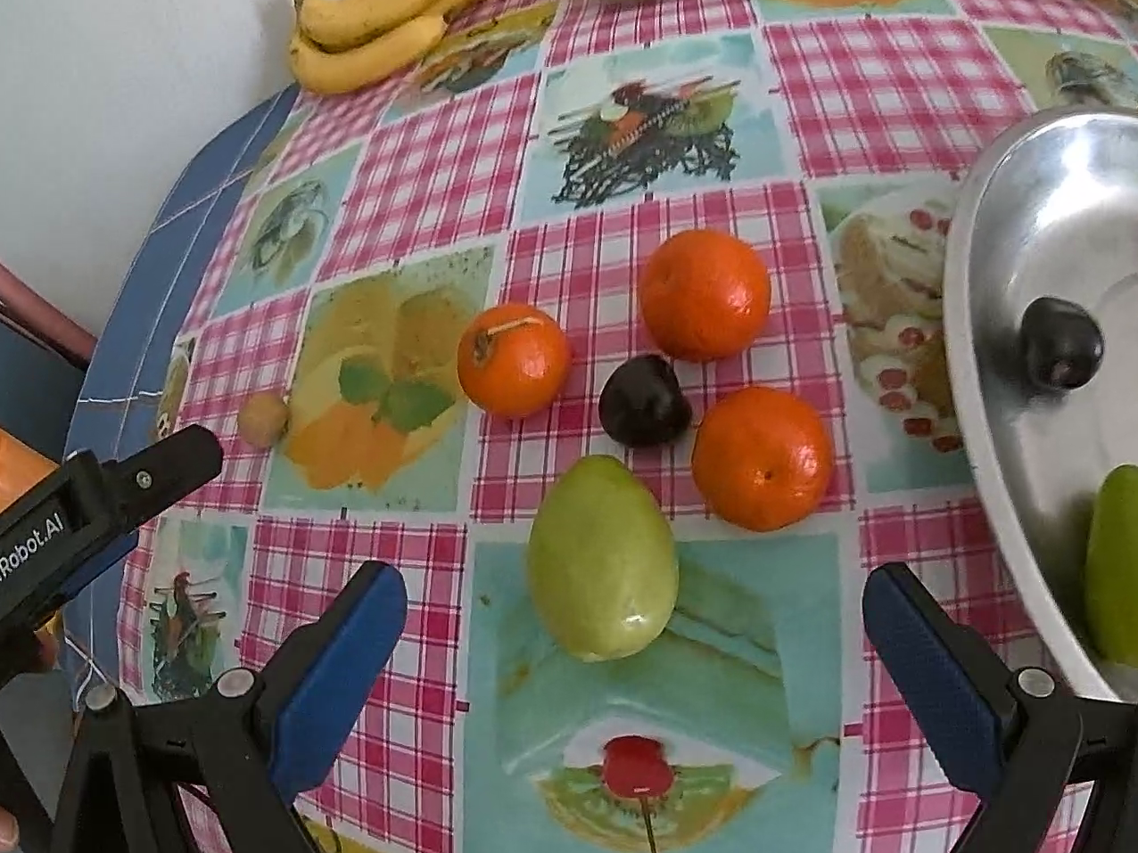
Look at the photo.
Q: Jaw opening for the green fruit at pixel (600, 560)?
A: 3.7 cm
